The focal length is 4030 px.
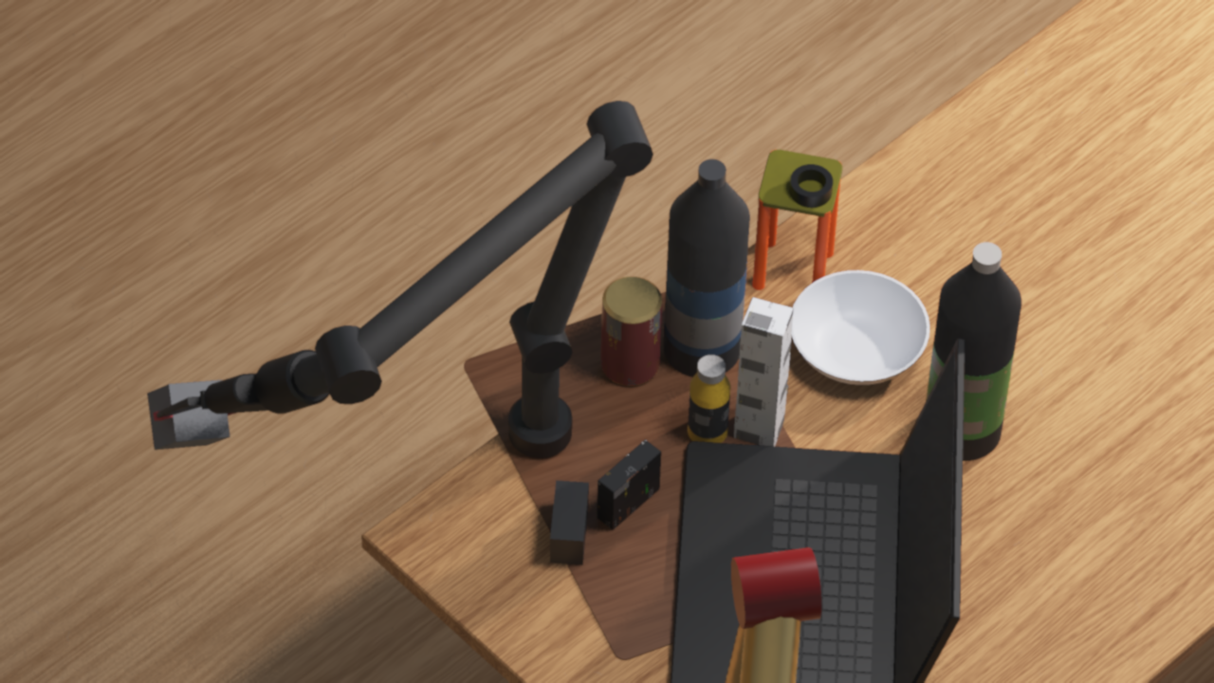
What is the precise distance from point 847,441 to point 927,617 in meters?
0.36

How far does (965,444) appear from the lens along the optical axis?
4.43 metres

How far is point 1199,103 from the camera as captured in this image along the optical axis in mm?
4786

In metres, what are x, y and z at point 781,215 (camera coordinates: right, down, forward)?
(0.237, -0.171, 5.483)

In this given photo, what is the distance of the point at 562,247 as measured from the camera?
421.1 cm

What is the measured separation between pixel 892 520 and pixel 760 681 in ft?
2.45

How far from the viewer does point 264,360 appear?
17.446 ft

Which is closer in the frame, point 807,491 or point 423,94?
point 807,491

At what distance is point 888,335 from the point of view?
179.53 inches

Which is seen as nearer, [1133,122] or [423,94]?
[1133,122]

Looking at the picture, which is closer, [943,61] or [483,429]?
[483,429]

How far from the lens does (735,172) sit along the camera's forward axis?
552.9 centimetres

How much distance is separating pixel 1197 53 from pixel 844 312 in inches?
23.54

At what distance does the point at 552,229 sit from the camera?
5462 millimetres

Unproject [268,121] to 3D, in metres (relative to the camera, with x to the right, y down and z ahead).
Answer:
(-0.467, -0.303, 5.571)

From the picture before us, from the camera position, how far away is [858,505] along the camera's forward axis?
440.3 cm

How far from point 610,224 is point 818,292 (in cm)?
94.5
